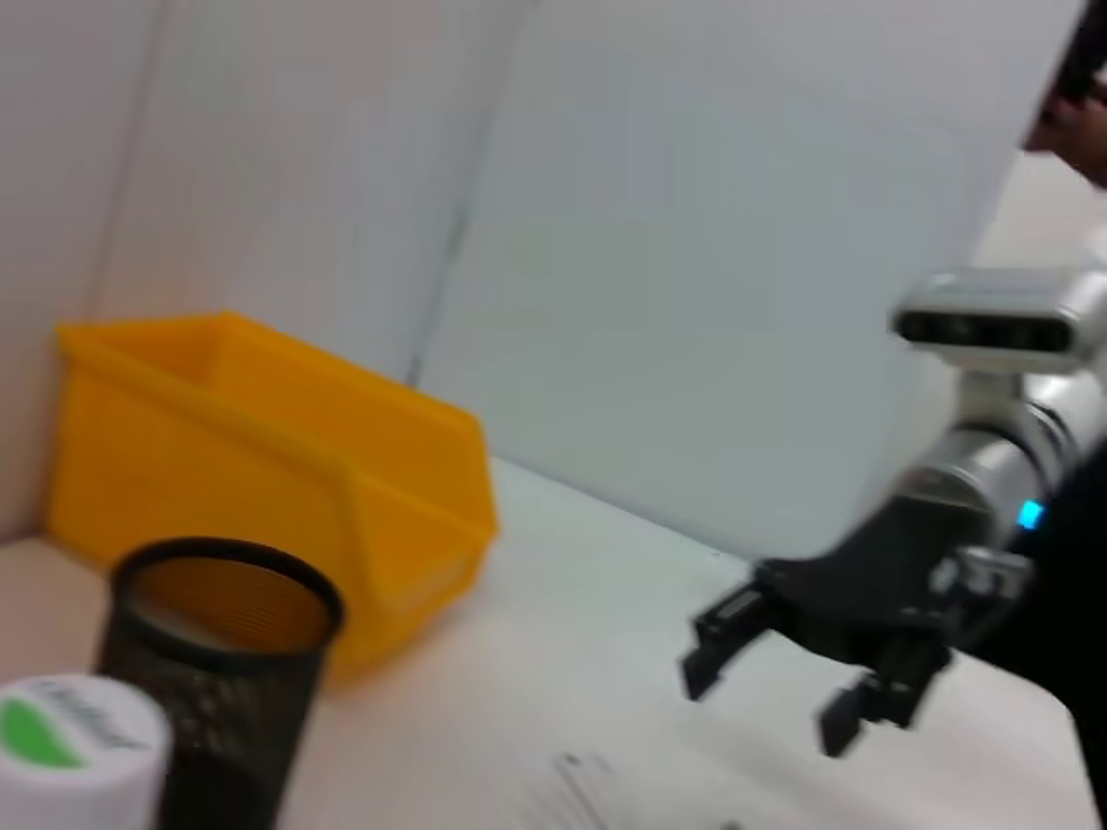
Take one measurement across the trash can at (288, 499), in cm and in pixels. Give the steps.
Real size: about 24.3 cm
Endpoints: (60, 396), (472, 583)
Apparent size = sqrt((472 - 60)^2 + (583 - 396)^2) = 452 px
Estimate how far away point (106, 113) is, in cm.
51.1
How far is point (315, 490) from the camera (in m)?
0.50
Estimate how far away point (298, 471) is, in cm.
50.2
